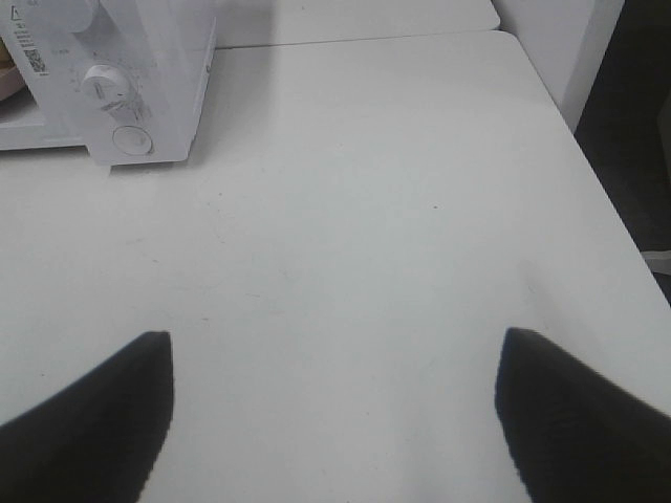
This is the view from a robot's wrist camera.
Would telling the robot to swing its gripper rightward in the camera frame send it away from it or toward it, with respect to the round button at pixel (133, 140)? away from it
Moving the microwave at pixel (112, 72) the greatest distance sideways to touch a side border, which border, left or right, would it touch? right
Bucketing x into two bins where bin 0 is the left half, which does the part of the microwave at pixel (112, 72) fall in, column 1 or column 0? column 0
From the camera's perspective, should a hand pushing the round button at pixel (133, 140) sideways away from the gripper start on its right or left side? right
